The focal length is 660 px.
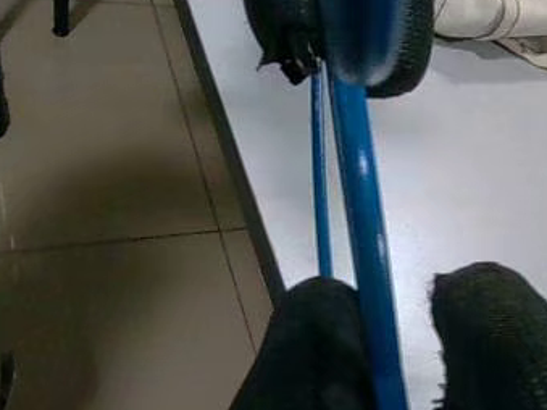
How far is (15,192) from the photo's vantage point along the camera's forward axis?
1019mm

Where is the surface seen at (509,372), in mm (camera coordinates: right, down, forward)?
(25, 17, 65)

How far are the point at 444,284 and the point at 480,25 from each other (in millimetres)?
305

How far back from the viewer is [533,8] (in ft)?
1.175

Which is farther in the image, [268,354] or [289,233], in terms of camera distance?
[289,233]

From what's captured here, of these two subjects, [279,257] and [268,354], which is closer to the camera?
[268,354]

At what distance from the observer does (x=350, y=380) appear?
0.071m

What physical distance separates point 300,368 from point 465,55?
0.336 metres

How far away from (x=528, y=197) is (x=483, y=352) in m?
0.263

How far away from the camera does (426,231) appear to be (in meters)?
0.282

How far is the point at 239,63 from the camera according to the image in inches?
11.45

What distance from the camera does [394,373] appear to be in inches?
3.09

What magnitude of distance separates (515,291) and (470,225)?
0.222 meters

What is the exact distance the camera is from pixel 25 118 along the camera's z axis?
1097 millimetres

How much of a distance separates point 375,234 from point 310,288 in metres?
0.011

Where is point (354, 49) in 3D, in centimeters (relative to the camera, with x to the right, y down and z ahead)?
(0.8, -1.5, 6.3)

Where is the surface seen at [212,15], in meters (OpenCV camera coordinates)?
(-0.026, -0.083, 0.302)

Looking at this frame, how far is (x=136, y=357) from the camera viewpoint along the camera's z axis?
914 millimetres

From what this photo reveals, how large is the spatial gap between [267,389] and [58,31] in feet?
4.067

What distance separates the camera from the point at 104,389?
0.883 m
